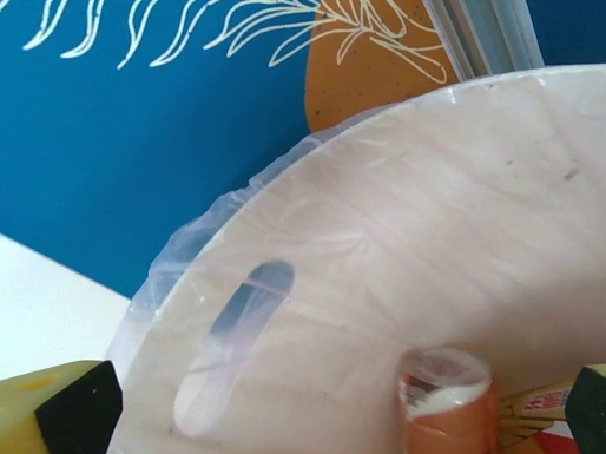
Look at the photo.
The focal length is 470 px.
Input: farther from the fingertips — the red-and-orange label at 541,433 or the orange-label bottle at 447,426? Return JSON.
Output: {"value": "red-and-orange label"}
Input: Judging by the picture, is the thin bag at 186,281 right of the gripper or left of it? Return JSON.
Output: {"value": "left"}
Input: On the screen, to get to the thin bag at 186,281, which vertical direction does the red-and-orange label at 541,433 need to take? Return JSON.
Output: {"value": "up"}
